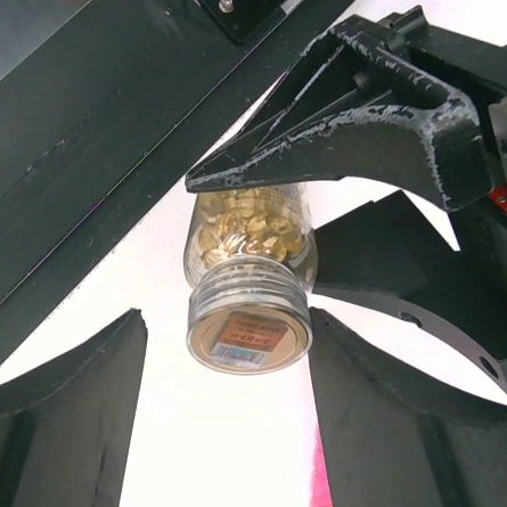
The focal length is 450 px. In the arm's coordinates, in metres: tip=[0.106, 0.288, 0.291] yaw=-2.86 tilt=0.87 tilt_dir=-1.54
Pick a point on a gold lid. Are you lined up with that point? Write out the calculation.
Gold lid: at (252, 337)
Going straight down, the gripper lands at: (225, 321)
Offset right in the picture ≈ 0.004 m
Offset up in the picture ≈ -0.003 m
Picture right, in the arm's axes = (cos(yaw), sin(yaw)) = (cos(-2.86), sin(-2.86)) = (-0.961, -0.278)
Picture up, in the arm's axes = (-sin(yaw), cos(yaw)) = (0.278, -0.961)
Move = offset right · picture right + offset up · picture up = 0.004 · (-0.961, -0.278) + (-0.003) · (0.278, -0.961) = (-0.005, 0.002) m
New position = tip + move = (0.106, 0.288) + (-0.005, 0.002) = (0.101, 0.290) m
Length of the move = √((-0.005)² + 0.002²) = 0.005 m
Lined up (within 0.02 m)? 0.005 < 0.02, so yes
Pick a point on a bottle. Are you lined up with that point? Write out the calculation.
Bottle: at (252, 260)
Going straight down, the gripper lands at: (225, 321)
Offset right in the picture ≈ 0.006 m
Offset up in the picture ≈ 0.021 m
Picture right, in the arm's axes = (cos(yaw), sin(yaw)) = (cos(-2.86), sin(-2.86)) = (-0.961, -0.278)
Picture up, in the arm's axes = (-sin(yaw), cos(yaw)) = (0.278, -0.961)
Move = offset right · picture right + offset up · picture up = 0.006 · (-0.961, -0.278) + 0.021 · (0.278, -0.961) = (0.000, -0.022) m
New position = tip + move = (0.106, 0.288) + (0.000, -0.022) = (0.106, 0.266) m
Length of the move = √(0.000² + (-0.022)²) = 0.022 m
Lined up (within 0.02 m)? 0.022 ≥ 0.02, so no
